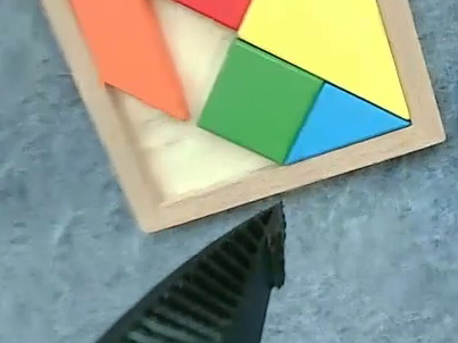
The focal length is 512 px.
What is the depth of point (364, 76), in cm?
18.0
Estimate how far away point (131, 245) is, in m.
0.21
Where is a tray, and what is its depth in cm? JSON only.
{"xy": [140, 181], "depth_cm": 19.7}
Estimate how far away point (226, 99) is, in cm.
18.5
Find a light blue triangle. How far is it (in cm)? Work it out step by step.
Location: (345, 124)
Opposite edges: (330, 84), (348, 143)
Apparent size = √((348 - 330)² + (143 - 84)²) = 62 px
Physical size ≈ 2.3 cm
Depth = focal length · physical size / apparent size = 512 · 2.3 / 62 = 19.0 cm
